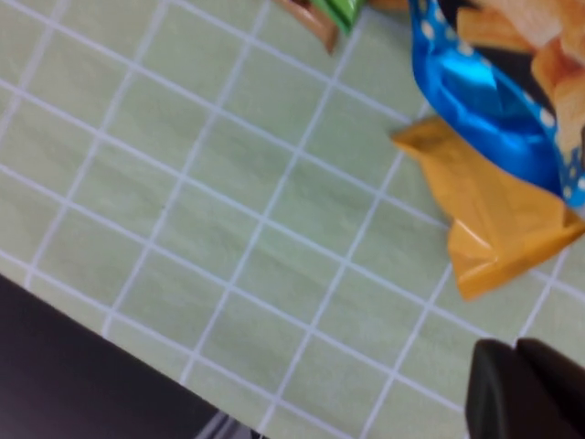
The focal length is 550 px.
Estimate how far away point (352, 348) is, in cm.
29.4
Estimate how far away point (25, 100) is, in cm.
29.6
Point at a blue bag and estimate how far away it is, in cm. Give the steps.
Pixel: (483, 96)
Edge pixels: (412, 32), (564, 185)
Apparent size = √((564 − 412)² + (185 − 32)²) = 216 px
Physical size ≈ 9.1 cm
Distance = focal length × physical size / apparent size = 550 × 9.1 / 216 = 23.2 cm
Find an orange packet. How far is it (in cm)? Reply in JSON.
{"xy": [494, 219], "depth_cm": 26.5}
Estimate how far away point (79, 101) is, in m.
0.296
